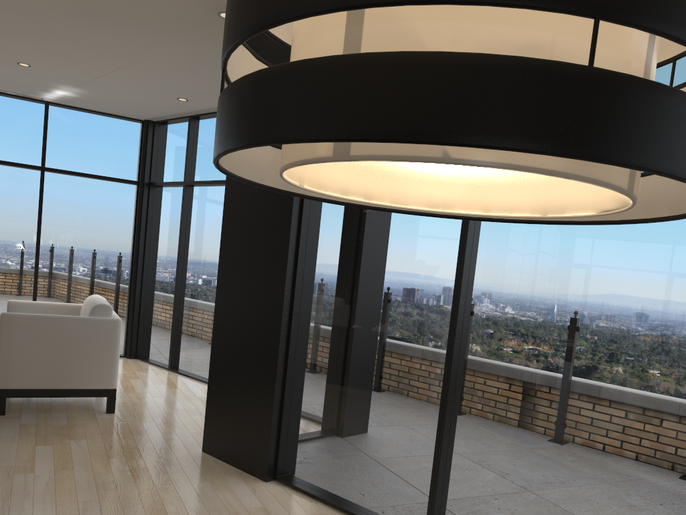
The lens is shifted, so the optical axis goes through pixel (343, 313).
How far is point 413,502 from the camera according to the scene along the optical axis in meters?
2.97

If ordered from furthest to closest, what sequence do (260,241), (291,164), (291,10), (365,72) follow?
(260,241), (291,164), (291,10), (365,72)

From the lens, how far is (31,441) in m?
3.80

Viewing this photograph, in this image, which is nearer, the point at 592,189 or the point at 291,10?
the point at 291,10

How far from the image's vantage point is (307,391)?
3.47 m

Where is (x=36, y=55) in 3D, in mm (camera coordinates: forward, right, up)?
(4728, -2450, 2063)

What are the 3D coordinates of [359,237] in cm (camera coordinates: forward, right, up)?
(322, 9, 42)

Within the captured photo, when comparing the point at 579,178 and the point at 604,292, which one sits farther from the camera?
the point at 604,292

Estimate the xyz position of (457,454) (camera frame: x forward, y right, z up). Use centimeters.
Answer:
(280, 54, -67)

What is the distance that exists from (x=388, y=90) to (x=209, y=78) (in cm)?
489

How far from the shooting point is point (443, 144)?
16.7 inches

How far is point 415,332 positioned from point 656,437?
116cm

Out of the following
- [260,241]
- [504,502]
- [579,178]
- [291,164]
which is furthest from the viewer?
[260,241]

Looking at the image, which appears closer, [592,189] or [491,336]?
[592,189]

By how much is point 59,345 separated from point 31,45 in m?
2.28

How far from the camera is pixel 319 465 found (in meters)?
3.40

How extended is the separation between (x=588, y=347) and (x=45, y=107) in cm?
614

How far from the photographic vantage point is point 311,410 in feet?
11.3

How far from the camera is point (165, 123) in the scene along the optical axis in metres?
6.66

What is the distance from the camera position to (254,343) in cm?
361

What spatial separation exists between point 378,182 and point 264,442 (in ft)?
10.1

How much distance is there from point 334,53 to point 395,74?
14 centimetres

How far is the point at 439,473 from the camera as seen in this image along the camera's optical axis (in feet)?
9.22
